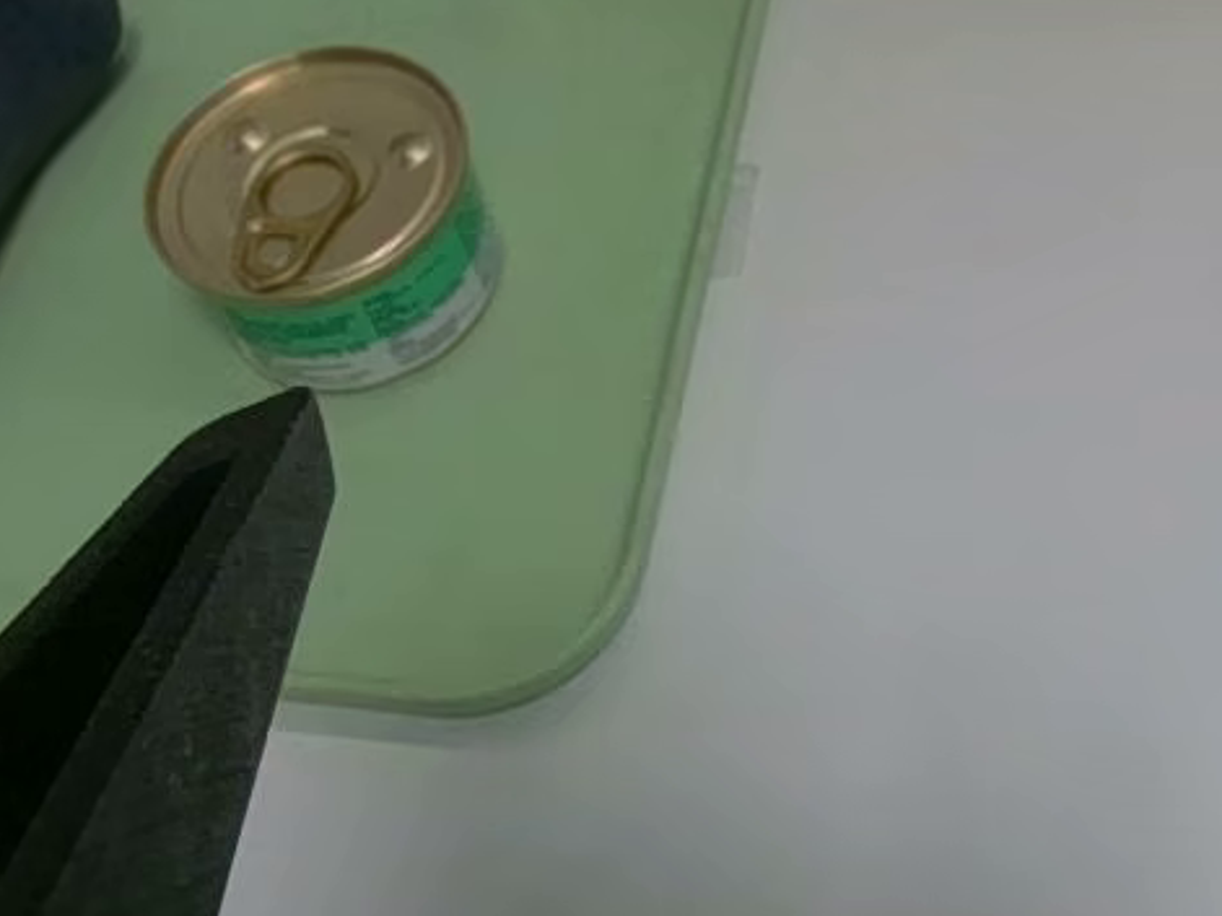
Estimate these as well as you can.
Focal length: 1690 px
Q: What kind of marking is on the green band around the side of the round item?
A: Small dark printing, too blurry to read
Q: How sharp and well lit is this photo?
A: It is rather soft and blurry, with dim, even lighting.
Q: I need the width of the can at x=325, y=214.
A: 0.062m
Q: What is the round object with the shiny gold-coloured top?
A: A short can with a pull tab
